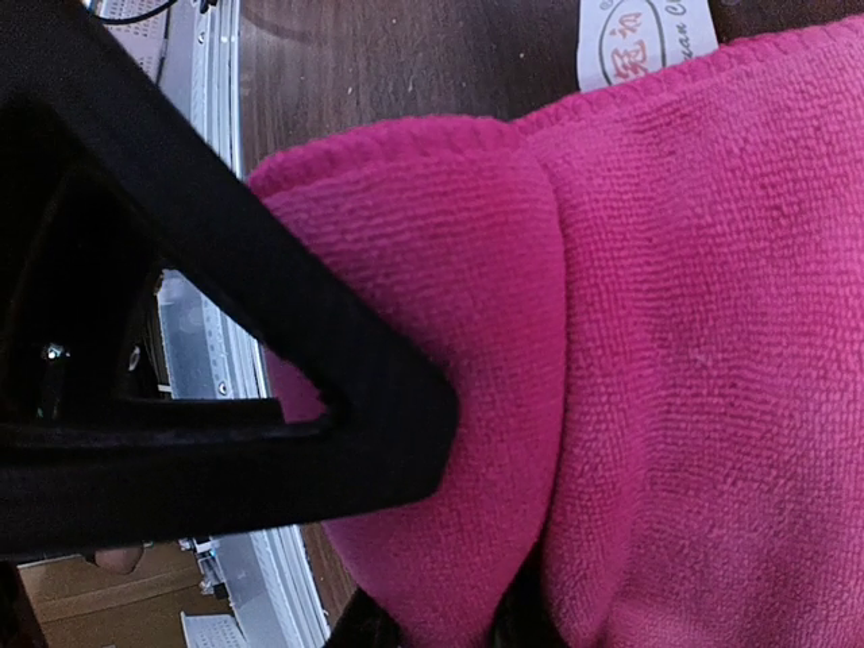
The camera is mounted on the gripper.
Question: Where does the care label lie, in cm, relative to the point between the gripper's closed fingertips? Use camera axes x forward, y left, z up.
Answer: (-2.8, -3.2, 10.3)

